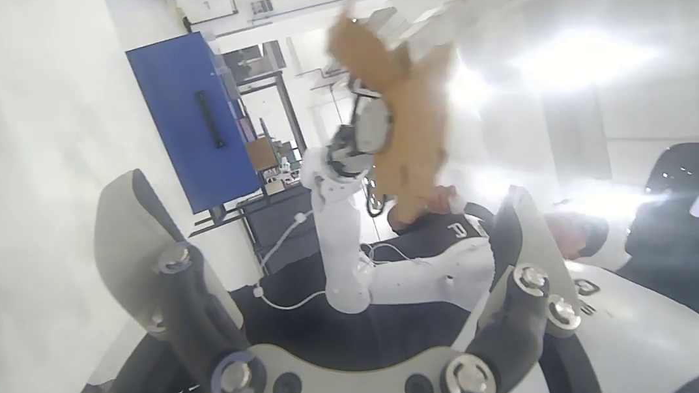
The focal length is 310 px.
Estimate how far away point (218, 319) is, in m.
0.07
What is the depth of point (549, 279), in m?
0.09
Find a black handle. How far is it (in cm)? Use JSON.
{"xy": [200, 95], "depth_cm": 70.9}
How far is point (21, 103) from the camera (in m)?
0.28
